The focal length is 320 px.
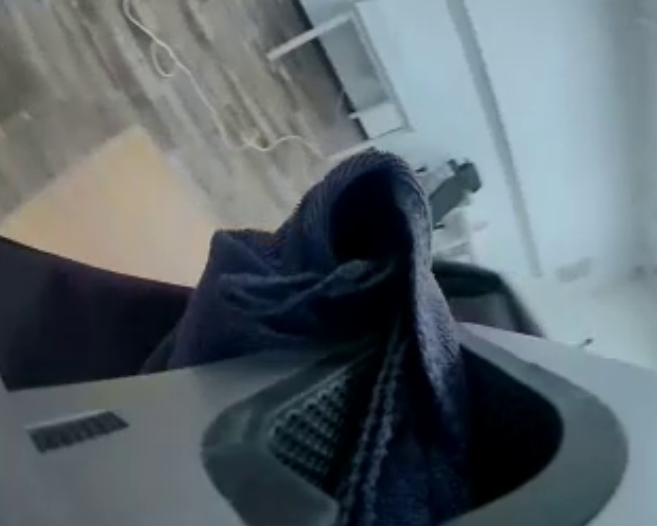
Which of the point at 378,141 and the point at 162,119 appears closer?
the point at 162,119

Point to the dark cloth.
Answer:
(380,344)

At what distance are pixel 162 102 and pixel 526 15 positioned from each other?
2.87 m

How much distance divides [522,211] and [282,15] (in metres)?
3.42

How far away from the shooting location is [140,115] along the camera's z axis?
121.3cm

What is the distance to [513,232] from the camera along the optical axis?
366.8cm

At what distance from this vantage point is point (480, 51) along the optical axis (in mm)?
2248

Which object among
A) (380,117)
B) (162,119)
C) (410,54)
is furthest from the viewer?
(380,117)

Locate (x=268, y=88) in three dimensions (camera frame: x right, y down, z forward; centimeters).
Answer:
(-46.6, -115.1, 201.3)

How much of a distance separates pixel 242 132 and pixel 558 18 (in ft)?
9.20

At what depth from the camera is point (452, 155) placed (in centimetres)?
311.5

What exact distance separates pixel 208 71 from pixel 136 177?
5.001 feet

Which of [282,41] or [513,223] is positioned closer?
[282,41]

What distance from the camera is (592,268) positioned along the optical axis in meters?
3.80

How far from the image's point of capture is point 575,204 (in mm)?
3099

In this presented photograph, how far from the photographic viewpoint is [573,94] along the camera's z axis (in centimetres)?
218.9

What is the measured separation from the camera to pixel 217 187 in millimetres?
1553

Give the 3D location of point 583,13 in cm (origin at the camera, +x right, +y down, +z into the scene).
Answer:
(215.6, -209.0, 160.7)
